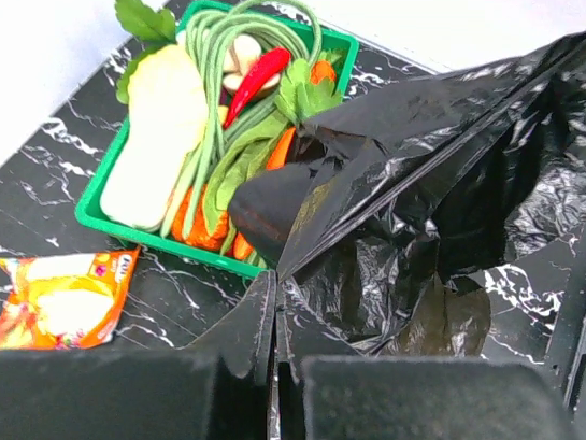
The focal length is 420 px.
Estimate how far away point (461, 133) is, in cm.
15.4
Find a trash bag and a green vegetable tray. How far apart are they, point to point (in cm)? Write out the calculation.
Trash bag: pixel (448, 175), depth ≈ 16.5 cm
Green vegetable tray: pixel (90, 216), depth ≈ 45.5 cm
Offset across the image ≈ 27.3 cm
Depth offset = 45.5 − 16.5 = 29.0 cm
Straight-line distance = √(offset across the image² + depth offset²) = √(27.3² + 29.0²) = 39.8 cm
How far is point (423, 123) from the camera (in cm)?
16.0
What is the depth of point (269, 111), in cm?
54.5
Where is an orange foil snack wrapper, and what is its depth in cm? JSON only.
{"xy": [65, 304], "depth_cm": 43.4}
